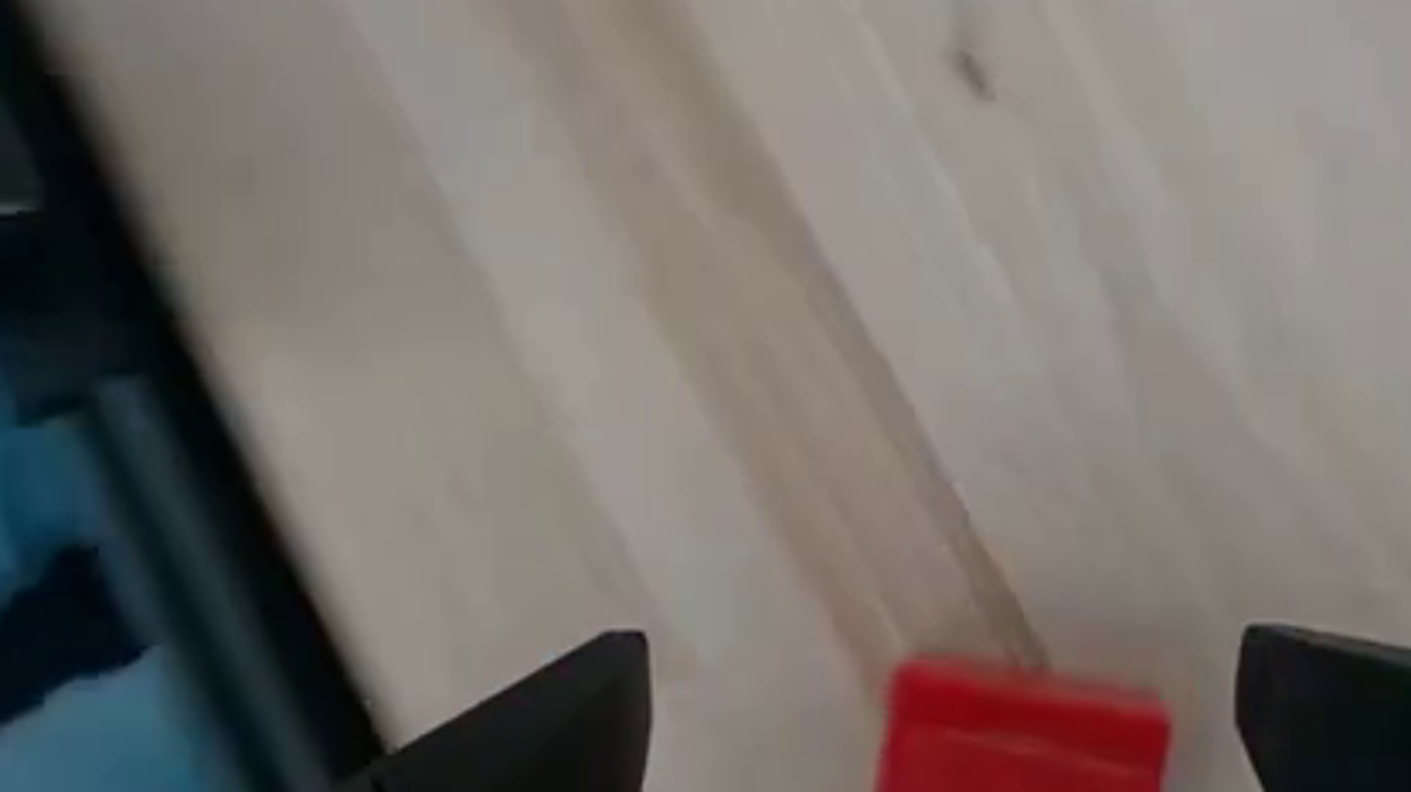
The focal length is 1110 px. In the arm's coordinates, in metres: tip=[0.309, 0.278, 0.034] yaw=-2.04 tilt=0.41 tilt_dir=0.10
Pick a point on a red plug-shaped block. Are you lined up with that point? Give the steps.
Red plug-shaped block: pixel (1021, 752)
Going straight down, the gripper lands at: (1008, 624)
Offset right in the picture ≈ 0.003 m
Offset up in the picture ≈ -0.013 m
Picture right, in the arm's axes = (cos(yaw), sin(yaw)) = (cos(-2.04), sin(-2.04)) = (-0.452, -0.892)
Picture up, in the arm's axes = (-sin(yaw), cos(yaw)) = (0.892, -0.452)
Move = offset right · picture right + offset up · picture up = 0.003 · (-0.452, -0.892) + (-0.013) · (0.892, -0.452) = (-0.013, 0.003) m
New position = tip + move = (0.309, 0.278) + (-0.013, 0.003) = (0.296, 0.281) m
Length of the move = √((-0.013)² + 0.003²) = 0.013 m
Lined up (within 0.02 m)? 0.013 < 0.02, so yes
